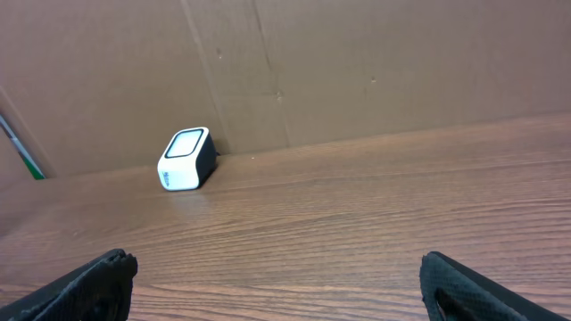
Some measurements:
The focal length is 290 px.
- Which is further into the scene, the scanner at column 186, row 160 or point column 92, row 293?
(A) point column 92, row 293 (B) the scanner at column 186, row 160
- (B) the scanner at column 186, row 160
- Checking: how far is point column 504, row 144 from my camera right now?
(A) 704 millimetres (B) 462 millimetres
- (B) 462 millimetres
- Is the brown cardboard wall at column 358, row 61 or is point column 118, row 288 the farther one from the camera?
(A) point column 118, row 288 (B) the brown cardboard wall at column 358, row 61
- (B) the brown cardboard wall at column 358, row 61
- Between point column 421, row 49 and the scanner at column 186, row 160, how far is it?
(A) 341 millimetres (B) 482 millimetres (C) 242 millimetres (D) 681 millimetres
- (B) 482 millimetres
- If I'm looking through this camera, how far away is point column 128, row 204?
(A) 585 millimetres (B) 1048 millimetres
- (A) 585 millimetres
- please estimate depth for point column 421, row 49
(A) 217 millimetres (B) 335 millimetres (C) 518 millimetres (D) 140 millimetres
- (C) 518 millimetres
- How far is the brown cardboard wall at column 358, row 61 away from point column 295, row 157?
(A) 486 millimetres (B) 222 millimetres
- (B) 222 millimetres
